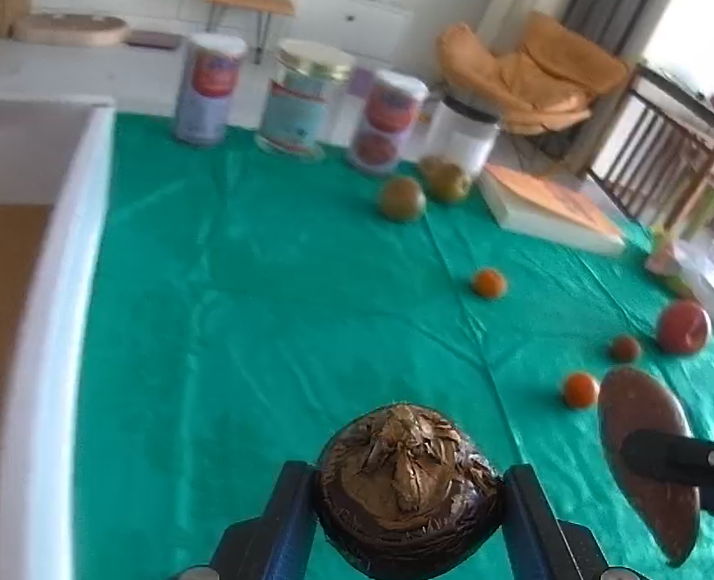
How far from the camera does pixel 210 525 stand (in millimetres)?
269

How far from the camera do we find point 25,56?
1.93 meters

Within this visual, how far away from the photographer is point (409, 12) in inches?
105.21

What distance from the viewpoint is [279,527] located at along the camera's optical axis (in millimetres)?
92

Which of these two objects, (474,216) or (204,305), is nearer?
(204,305)

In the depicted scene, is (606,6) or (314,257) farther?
(606,6)

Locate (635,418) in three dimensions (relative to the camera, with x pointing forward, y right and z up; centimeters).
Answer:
(20.4, 11.8, -5.3)

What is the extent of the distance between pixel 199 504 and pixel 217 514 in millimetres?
11

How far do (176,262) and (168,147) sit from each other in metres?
0.20

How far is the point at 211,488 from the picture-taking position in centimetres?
28.6

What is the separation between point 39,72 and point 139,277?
207.7cm

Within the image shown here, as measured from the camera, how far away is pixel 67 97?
1.235 feet

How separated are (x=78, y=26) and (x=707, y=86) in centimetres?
327.1

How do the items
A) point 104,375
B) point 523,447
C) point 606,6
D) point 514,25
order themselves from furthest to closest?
point 514,25 → point 606,6 → point 523,447 → point 104,375

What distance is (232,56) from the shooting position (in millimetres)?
531

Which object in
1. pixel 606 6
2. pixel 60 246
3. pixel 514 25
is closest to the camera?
pixel 60 246

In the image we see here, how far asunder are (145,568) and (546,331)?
418 mm

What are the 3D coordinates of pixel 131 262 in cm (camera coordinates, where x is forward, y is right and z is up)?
(40.7, -18.1, 2.4)

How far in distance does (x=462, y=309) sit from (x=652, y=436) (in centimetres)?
31.5

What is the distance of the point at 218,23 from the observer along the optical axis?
249.3 centimetres

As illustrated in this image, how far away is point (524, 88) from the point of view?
216.2cm

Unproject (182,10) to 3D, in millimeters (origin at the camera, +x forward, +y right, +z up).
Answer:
(2413, -909, 1433)

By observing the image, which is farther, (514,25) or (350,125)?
(514,25)
